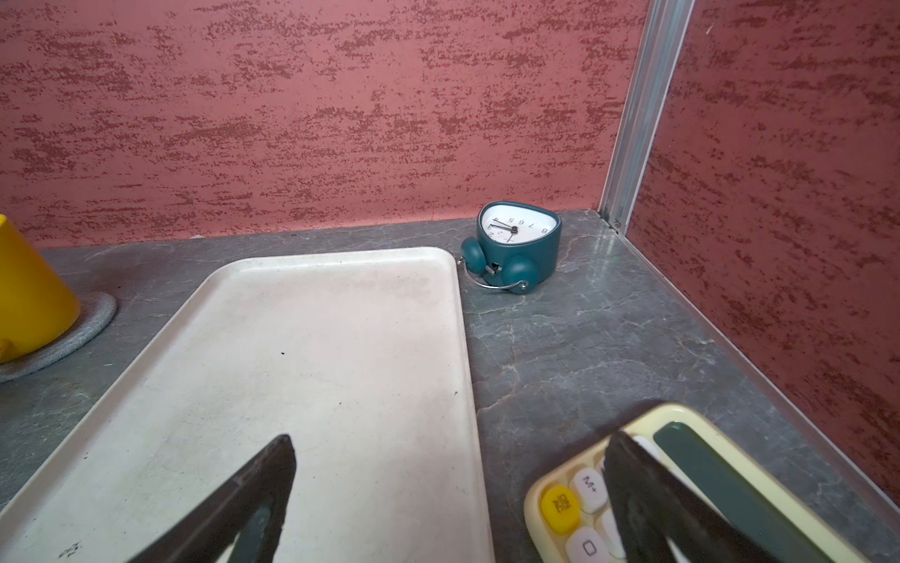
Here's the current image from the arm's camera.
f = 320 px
The range from the camera to the tray located at (317, 346) is 0.274 m.
From the tray located at (317, 346) to the grey coaster located at (98, 303) it is 0.257 m.
The calculator has a depth from the camera of 0.153 m.
distance from the calculator located at (570, 519) to the clock located at (511, 251) is roughly 0.193 m
The clock is roughly 0.092 m across.
The camera sees the clock at a depth of 0.295 m.
